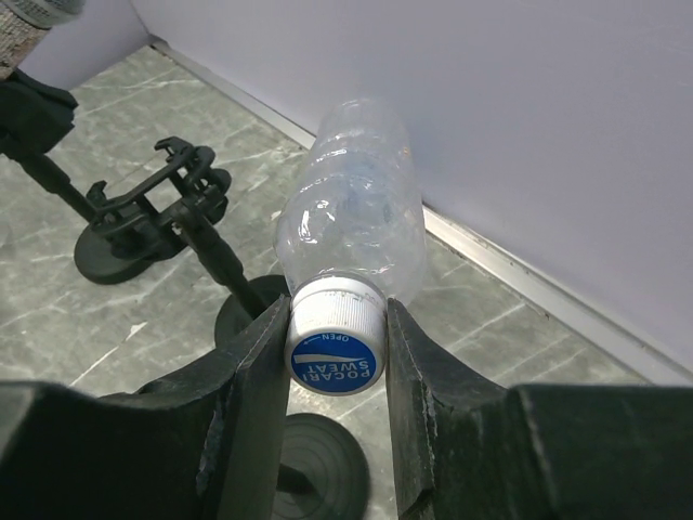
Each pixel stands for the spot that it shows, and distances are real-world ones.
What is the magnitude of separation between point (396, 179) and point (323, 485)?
258mm

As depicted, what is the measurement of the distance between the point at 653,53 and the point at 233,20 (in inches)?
19.16

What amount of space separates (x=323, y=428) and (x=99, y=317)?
0.287m

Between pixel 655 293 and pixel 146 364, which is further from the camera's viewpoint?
pixel 146 364

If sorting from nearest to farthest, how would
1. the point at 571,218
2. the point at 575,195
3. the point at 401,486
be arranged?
1. the point at 401,486
2. the point at 575,195
3. the point at 571,218

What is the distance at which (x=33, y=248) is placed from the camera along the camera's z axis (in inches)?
21.01

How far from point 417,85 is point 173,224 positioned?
23.1cm

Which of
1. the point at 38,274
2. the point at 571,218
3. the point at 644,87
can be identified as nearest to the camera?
the point at 644,87

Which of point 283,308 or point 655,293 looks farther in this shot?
point 655,293

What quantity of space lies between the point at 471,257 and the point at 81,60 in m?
0.763

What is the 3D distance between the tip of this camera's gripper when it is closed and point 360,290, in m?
0.022

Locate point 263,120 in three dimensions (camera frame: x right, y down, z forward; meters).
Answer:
(-0.129, -0.194, 0.601)

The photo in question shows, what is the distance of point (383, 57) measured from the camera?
14.72 inches

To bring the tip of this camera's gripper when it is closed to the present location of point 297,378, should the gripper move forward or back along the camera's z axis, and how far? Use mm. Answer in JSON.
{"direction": "back", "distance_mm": 23}

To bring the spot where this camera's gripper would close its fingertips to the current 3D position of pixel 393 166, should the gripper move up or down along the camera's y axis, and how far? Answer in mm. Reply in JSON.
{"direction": "up", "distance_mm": 59}

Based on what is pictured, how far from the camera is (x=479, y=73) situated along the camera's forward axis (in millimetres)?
306

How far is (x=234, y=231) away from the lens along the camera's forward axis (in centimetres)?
50.0

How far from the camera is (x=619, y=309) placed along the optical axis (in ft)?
1.206

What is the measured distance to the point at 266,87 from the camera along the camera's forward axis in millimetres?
591

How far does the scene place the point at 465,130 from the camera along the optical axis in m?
0.359

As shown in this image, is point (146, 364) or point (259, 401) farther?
point (146, 364)

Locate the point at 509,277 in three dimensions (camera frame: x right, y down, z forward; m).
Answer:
(0.153, 0.020, 0.421)

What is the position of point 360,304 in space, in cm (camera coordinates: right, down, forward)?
(0.2, 1.4, 12.6)

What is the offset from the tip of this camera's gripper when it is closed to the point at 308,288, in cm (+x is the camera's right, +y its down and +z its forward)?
(-0.9, -0.9, -1.7)

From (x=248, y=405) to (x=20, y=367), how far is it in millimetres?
495

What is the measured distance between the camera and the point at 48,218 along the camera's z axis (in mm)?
559

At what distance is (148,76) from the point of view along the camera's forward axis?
2.323 ft
